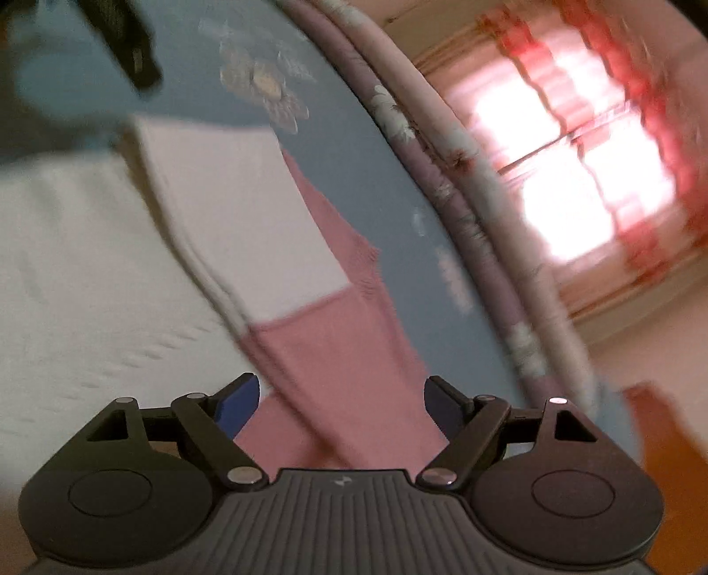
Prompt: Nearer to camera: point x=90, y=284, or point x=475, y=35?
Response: Point x=90, y=284 is in front.

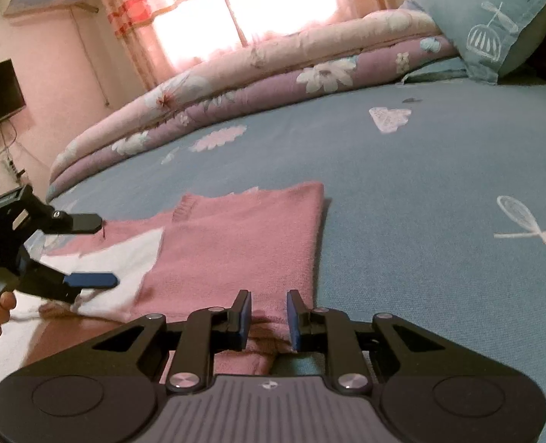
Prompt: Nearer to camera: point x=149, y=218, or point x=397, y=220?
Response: Point x=397, y=220 is in front.

